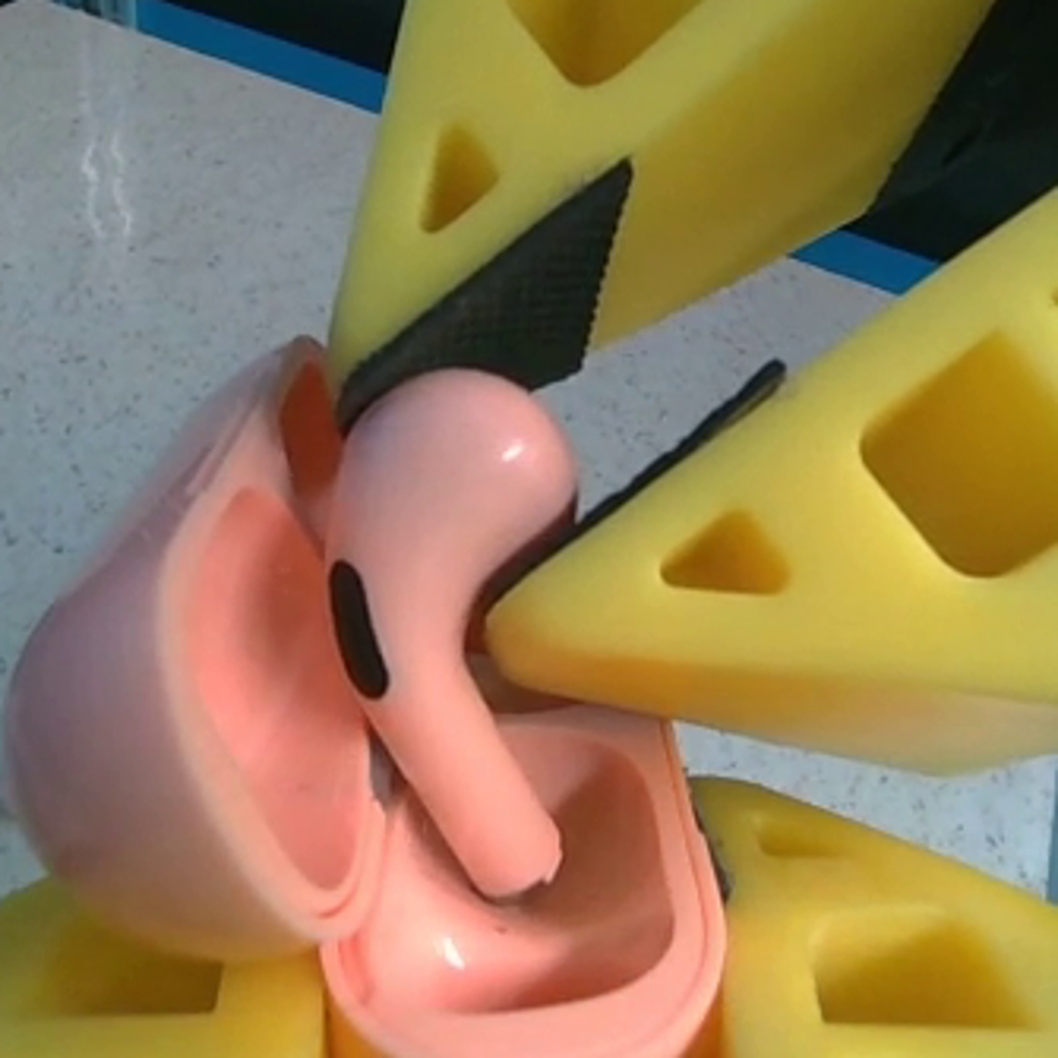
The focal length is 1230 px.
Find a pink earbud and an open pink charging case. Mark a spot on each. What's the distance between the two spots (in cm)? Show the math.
Pink earbud: pixel (443, 500), depth ≈ 6.8 cm
Open pink charging case: pixel (573, 936), depth ≈ 6.8 cm
Offset in the image plane ≈ 2.5 cm
Depth offset = 6.8 − 6.8 = 0.0 cm
Total distance = √(offset in the image plane² + depth offset²) = √(2.5² + 0.0²) = 2.5 cm
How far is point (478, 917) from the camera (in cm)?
6.8
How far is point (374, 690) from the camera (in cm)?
6.8
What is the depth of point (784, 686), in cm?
6.6
